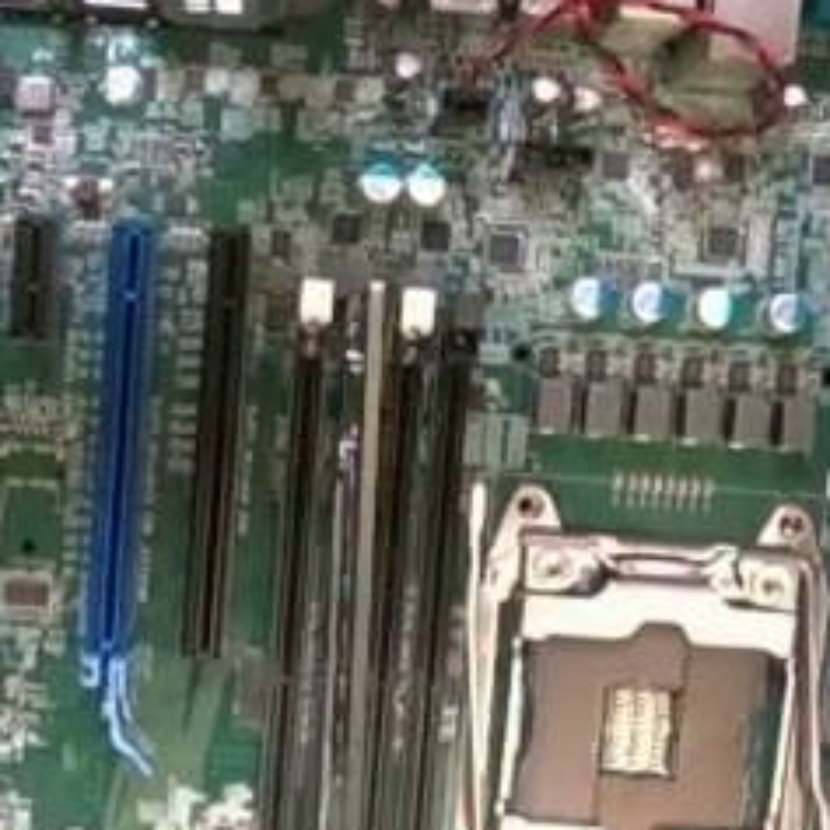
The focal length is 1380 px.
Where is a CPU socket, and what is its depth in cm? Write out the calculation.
Location: (635, 719)
Edges: (479, 765), (815, 777)
Size in the image = √((815 - 479)² + (777 - 765)²) = 336 px
Real size ≈ 7.4 cm
Distance = focal length × real size / size in the image = 1380 × 7.4 / 336 = 30.4 cm
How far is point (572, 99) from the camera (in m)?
0.280
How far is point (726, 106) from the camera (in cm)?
28.8
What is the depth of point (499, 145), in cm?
29.0
